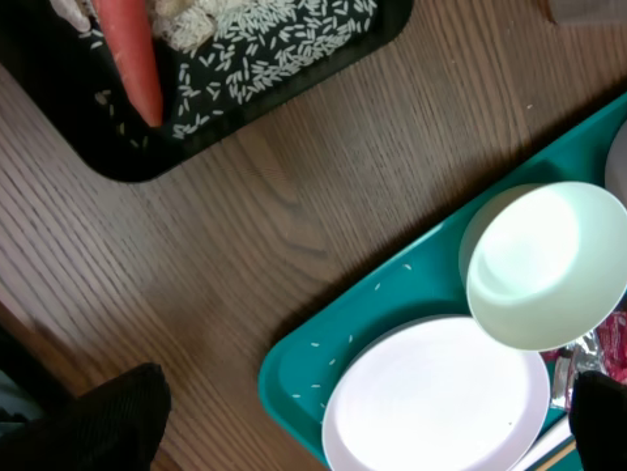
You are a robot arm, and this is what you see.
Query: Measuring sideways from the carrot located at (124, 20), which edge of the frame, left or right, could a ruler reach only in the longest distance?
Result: right
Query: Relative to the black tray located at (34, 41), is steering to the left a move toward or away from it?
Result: toward
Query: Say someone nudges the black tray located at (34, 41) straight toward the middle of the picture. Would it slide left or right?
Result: right
